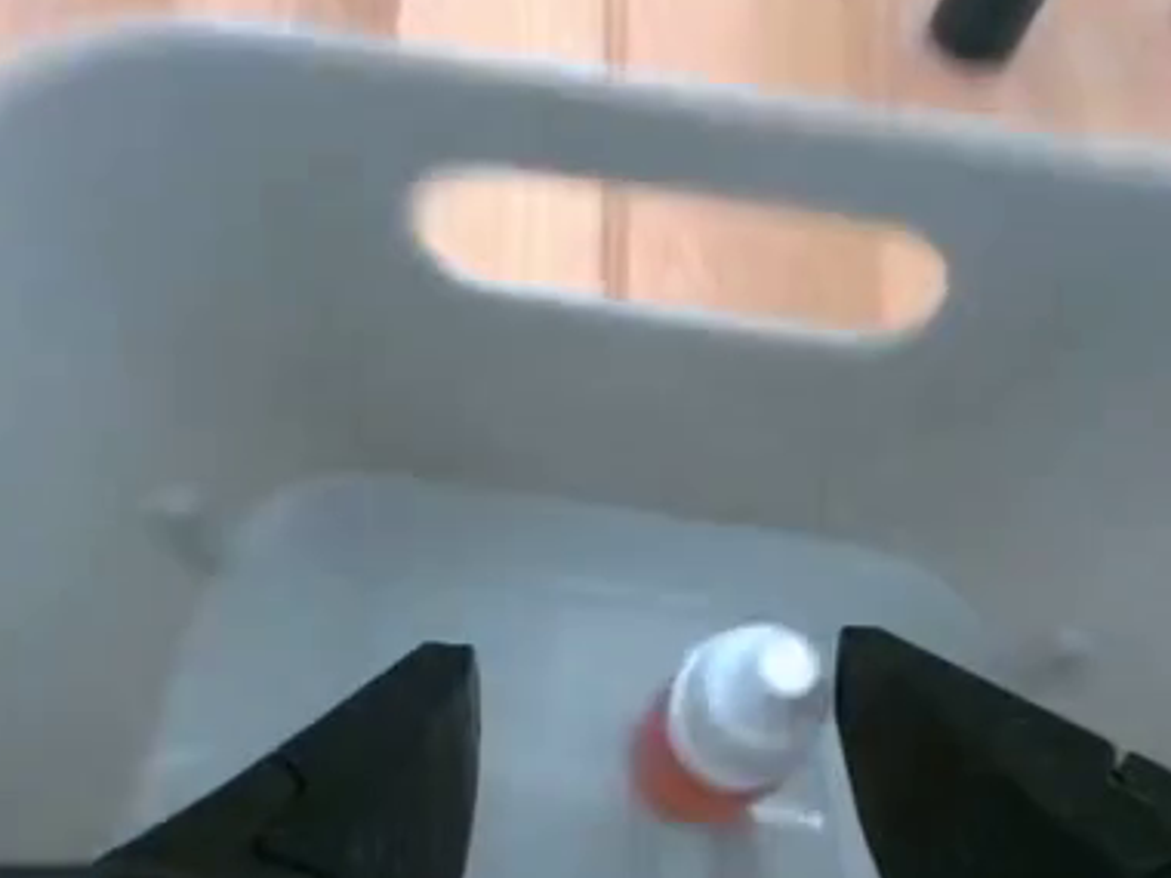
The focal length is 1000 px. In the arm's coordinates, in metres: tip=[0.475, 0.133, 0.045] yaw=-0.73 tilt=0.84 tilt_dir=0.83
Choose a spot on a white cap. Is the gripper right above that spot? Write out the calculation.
White cap: pixel (722, 731)
Where the gripper would land: (658, 681)
Gap right in the picture ≈ 0.006 m
Gap up in the picture ≈ -0.008 m
Picture right, in the arm's axes = (cos(yaw), sin(yaw)) = (cos(-0.73), sin(-0.73)) = (0.745, -0.667)
Picture up, in the arm's axes = (-sin(yaw), cos(yaw)) = (0.667, 0.745)
Move = gap right × picture right + gap up × picture up = 0.006 × (0.745, -0.667) + (-0.008) × (0.667, 0.745) = (-0.001, -0.010) m
Target = tip + move = (0.475, 0.133) + (-0.001, -0.010) = (0.474, 0.123) m
Distance to move = √((-0.001)² + (-0.010)²) = 0.010 m
Lined up (within 0.02 m)? 0.010 < 0.02, so yes
